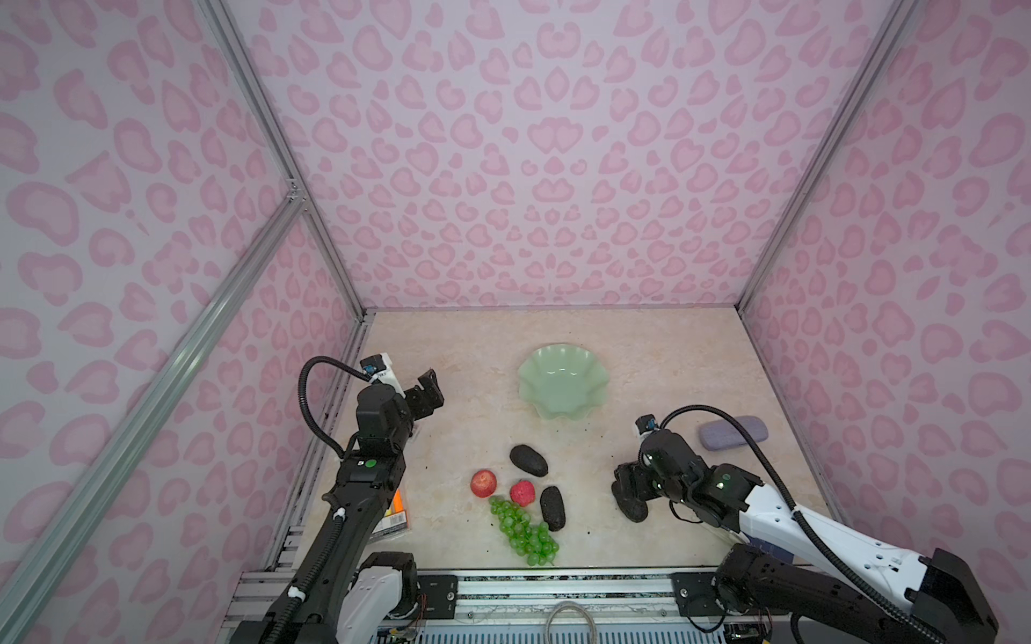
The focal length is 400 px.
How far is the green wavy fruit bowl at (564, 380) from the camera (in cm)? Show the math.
Actual span ≈ 22.9 cm
Opposite edges: (518, 380), (609, 380)
Apparent span = 609 - 518 = 91 px
Depth = focal length * actual span / apparent span = 400 * 22.9 / 91 = 100.7 cm
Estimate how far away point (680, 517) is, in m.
0.700
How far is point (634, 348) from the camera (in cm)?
114.3
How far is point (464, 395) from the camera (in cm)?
104.3
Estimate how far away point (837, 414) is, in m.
0.911
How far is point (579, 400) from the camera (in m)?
1.020
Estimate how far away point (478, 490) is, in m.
0.843
